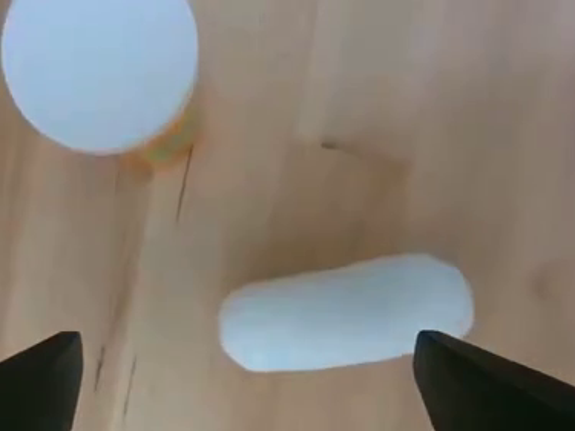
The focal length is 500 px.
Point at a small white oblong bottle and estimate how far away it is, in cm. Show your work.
Location: (344, 313)
Endpoints: (336, 269), (355, 364)
Size in the image = √((355 − 336)² + (364 − 269)²) = 97 px
Physical size ≈ 3.7 cm
Depth = focal length × physical size ÷ size in the image = 500 × 3.7 ÷ 97 = 19.1 cm
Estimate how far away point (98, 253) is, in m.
0.21
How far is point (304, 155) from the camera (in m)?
0.20
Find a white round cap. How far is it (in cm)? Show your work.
Location: (100, 69)
Endpoints: (6, 83), (195, 83)
Size in the image = 195 − 6 = 189 px
Physical size ≈ 5.2 cm
Depth = focal length × physical size ÷ size in the image = 500 × 5.2 ÷ 189 = 13.8 cm
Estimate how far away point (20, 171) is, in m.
0.21
